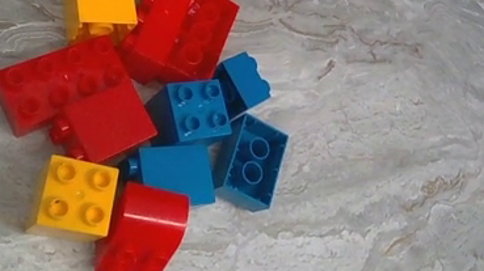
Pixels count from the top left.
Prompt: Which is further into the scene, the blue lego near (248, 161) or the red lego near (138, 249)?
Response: blue lego

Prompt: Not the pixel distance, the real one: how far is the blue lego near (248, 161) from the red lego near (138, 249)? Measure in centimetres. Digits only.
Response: 8.7

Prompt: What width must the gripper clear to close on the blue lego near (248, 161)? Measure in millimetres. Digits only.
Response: 37

